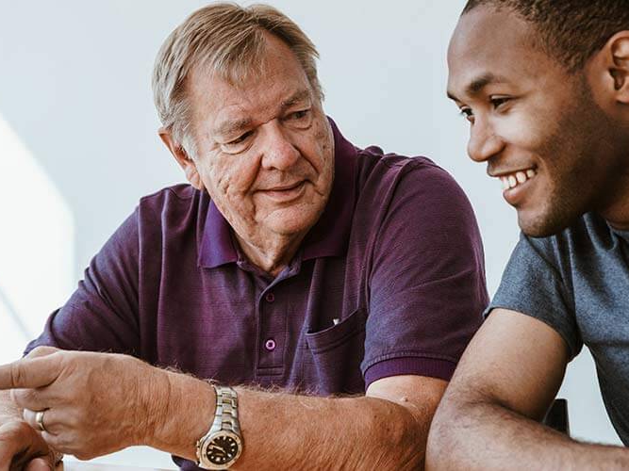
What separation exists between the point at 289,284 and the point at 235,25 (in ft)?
1.55

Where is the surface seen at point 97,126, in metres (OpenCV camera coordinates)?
(-0.70, -0.35, 3.47)

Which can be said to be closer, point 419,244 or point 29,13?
point 419,244

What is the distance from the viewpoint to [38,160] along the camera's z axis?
3.55 m

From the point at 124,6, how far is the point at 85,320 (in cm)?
169

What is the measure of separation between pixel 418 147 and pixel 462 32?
5.17ft

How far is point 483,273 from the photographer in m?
1.86

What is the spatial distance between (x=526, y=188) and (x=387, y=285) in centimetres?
38

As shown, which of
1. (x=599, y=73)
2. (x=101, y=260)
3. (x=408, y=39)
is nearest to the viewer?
(x=599, y=73)

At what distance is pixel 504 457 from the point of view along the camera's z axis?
1357 mm

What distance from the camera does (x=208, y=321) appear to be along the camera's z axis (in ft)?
6.59

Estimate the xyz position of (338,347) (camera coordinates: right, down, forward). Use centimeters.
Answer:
(4, 19, 186)

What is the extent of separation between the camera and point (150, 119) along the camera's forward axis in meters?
3.41

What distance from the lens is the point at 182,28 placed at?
1.95m

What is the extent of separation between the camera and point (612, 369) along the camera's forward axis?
5.04ft

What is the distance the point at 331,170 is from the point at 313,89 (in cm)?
16

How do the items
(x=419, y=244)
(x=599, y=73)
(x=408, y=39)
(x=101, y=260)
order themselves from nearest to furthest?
1. (x=599, y=73)
2. (x=419, y=244)
3. (x=101, y=260)
4. (x=408, y=39)

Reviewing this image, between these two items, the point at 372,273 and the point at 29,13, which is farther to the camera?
the point at 29,13

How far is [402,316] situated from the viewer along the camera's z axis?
5.55 feet

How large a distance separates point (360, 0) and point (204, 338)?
1.48 m

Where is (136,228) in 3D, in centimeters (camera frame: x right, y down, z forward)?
(-35, -1, 211)

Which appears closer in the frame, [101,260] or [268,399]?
[268,399]

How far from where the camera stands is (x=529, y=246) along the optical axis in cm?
160
